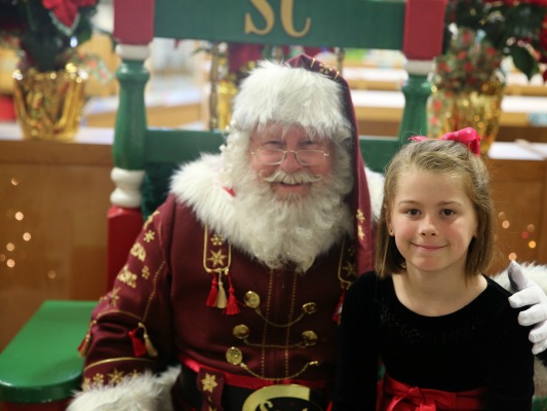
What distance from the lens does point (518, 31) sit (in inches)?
84.6

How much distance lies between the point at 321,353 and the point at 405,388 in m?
0.27

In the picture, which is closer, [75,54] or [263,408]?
[263,408]

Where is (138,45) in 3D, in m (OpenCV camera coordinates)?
(-0.31, -0.37, 1.79)

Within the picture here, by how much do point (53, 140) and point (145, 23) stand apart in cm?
58

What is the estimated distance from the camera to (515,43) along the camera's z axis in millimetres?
2196

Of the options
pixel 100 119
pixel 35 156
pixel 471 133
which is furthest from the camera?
pixel 100 119

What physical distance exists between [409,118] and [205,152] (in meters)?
0.50

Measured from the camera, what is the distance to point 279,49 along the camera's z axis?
216 centimetres

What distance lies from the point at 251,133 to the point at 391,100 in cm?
209

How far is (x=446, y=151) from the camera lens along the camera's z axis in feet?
4.35

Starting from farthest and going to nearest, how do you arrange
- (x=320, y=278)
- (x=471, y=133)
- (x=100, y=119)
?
(x=100, y=119)
(x=320, y=278)
(x=471, y=133)

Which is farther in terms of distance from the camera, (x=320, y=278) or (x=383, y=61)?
(x=383, y=61)

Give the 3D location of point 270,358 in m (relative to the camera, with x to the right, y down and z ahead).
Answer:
(-0.01, 0.33, 1.66)

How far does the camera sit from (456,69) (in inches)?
86.7

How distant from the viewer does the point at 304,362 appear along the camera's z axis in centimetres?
166

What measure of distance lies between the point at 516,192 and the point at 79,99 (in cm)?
128

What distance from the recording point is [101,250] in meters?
2.23

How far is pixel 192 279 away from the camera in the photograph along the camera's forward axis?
1.68 metres

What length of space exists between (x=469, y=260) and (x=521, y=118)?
7.63ft

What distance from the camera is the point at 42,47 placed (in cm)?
213

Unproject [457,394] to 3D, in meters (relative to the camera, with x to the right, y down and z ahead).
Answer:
(0.33, 0.34, 1.39)
